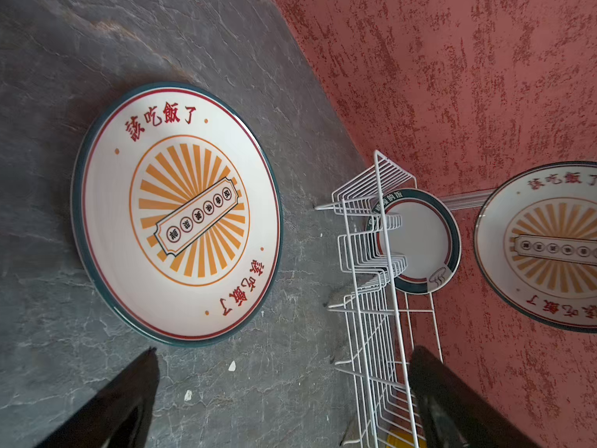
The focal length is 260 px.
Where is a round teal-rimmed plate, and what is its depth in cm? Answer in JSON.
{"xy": [176, 208], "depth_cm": 21.7}
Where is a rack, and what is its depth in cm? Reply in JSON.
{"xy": [376, 364], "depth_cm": 56.2}
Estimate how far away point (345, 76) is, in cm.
53.3
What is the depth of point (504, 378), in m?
0.617
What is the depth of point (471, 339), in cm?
68.1
